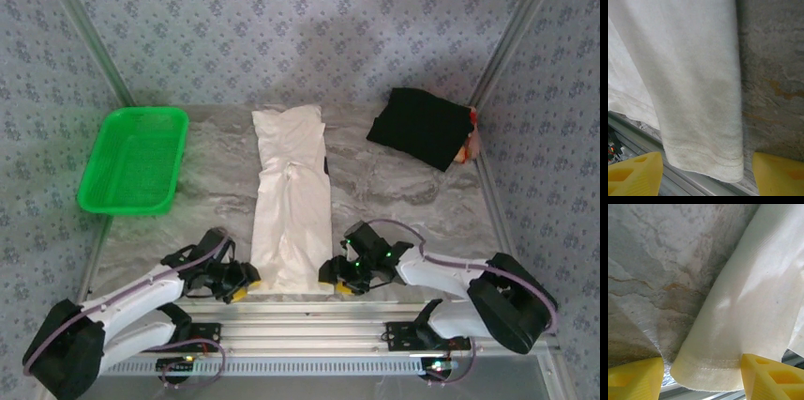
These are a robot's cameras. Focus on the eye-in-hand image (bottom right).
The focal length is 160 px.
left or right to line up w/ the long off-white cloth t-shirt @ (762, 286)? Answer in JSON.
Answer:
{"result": "right"}
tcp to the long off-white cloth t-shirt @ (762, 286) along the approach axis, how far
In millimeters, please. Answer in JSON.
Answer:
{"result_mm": 13}
